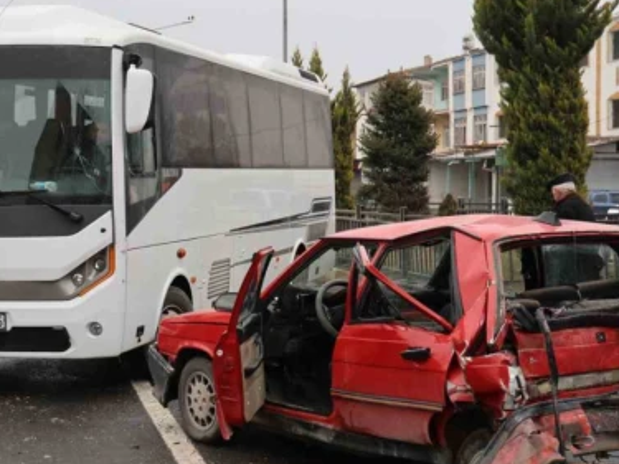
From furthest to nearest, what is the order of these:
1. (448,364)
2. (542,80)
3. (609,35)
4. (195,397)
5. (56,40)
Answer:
(609,35) → (542,80) → (56,40) → (195,397) → (448,364)

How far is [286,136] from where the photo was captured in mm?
13128

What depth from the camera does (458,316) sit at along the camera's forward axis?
4.69m

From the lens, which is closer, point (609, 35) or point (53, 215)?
point (53, 215)

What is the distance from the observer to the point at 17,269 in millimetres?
7497

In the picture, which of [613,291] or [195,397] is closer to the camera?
[613,291]

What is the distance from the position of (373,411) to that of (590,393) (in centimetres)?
111

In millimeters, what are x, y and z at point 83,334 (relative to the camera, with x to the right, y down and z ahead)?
(-1802, 816, 7573)

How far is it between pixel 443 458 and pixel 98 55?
4.60 meters

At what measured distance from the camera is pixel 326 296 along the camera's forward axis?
5917 mm

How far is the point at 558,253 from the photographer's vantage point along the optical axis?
5.58m

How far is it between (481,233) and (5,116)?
14.7ft

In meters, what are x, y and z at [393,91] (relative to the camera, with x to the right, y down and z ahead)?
(3.08, -5.14, 35.09)

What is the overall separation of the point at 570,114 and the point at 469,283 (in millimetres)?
14556

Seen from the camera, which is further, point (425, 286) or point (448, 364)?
point (425, 286)

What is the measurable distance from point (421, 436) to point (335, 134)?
1160 inches

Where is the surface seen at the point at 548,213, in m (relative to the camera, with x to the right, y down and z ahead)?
(1.34, -0.10, 5.44)

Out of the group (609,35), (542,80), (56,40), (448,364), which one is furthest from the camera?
(609,35)

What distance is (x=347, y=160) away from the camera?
110 ft

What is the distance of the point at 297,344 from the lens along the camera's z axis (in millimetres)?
6040

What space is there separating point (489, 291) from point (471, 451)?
0.78m

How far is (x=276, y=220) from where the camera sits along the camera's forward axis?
1246 cm

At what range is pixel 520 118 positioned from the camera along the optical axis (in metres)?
18.6
